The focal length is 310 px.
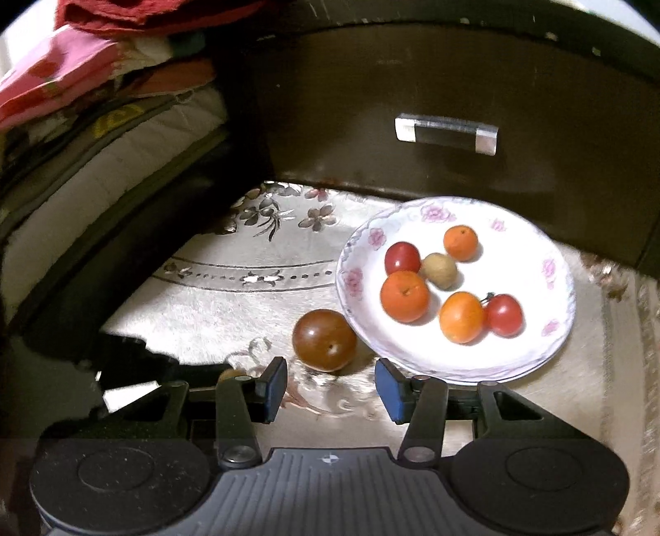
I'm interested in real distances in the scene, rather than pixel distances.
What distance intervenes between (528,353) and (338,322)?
0.124 m

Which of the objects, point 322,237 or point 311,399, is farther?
point 322,237

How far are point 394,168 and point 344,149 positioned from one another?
58mm

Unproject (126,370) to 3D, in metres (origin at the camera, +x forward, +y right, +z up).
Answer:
(0.218, -0.182, -0.070)

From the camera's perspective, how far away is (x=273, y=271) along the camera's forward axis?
0.907 feet

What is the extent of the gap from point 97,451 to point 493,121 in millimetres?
297

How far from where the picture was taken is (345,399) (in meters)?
0.187

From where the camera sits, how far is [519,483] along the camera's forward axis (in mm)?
41

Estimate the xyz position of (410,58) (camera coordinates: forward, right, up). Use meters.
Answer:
(0.194, 0.065, 0.193)

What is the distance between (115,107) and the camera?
224 mm

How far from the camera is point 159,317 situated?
0.256m

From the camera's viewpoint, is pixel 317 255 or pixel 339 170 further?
pixel 339 170

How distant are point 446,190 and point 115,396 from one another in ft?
1.175

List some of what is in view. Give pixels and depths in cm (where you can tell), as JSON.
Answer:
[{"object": "white floral plate", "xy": [549, 330], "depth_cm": 16.6}, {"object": "clear handle", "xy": [446, 134]}, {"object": "dark brown-red round fruit", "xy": [325, 340], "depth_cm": 18.0}]

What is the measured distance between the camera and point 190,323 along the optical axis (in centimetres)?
24.7

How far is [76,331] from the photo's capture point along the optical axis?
23.2cm

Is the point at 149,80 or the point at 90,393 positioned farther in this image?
the point at 149,80

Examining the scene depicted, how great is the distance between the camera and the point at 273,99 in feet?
0.949
